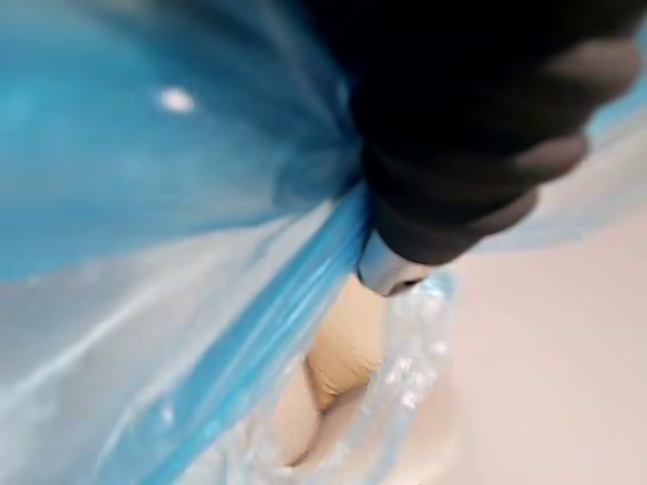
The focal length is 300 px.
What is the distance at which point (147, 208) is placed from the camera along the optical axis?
12.3cm

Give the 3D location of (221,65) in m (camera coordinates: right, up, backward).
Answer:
(-0.038, 0.063, -0.105)

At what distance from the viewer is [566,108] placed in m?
0.047

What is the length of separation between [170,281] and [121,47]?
90 mm

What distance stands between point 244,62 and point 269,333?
9.8 cm

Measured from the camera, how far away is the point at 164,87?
109 millimetres

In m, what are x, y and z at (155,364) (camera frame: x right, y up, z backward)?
(-0.082, -0.052, -0.140)

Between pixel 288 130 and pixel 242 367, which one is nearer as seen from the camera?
pixel 288 130

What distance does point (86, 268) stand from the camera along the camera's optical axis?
0.446ft

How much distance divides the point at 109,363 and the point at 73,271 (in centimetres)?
4.4

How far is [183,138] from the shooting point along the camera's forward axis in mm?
114

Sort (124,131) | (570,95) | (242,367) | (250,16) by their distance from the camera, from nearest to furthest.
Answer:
1. (570,95)
2. (250,16)
3. (124,131)
4. (242,367)

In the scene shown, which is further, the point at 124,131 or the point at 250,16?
the point at 124,131

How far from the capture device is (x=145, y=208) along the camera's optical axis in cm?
12.3

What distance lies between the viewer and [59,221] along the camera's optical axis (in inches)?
5.17

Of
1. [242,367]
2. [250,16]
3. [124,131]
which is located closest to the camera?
[250,16]

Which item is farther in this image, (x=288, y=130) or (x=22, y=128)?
(x=22, y=128)

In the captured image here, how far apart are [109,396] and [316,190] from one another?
0.443 ft

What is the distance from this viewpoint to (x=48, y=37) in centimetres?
11.1

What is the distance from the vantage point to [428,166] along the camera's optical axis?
5.7 centimetres

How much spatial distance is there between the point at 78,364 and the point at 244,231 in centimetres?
9.6

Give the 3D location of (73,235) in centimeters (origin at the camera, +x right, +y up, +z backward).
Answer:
(-11.4, 0.6, -13.3)
